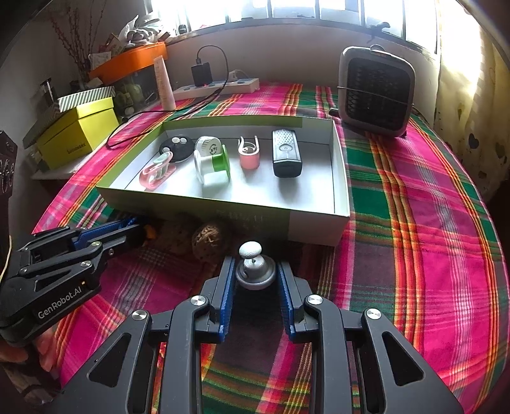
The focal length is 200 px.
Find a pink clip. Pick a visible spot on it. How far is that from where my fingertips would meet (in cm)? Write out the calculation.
Where the fingertips would meet: pixel (255, 267), depth ≈ 12.9 cm
Pink clip: pixel (249, 153), depth ≈ 20.7 cm
Ahead = object depth - fingertip depth = 20.7 - 12.9 = 7.8 cm
Right of the fingertips ≈ -0.5 cm
Down from the fingertips ≈ -10.2 cm
Straight-line distance = √(ahead² + right² + down²) = √(7.8² + (-0.5)² + (-10.2)²) = 12.9 cm
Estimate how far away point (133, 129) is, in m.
0.356
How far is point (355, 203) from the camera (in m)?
0.160
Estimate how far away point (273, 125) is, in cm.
22.0
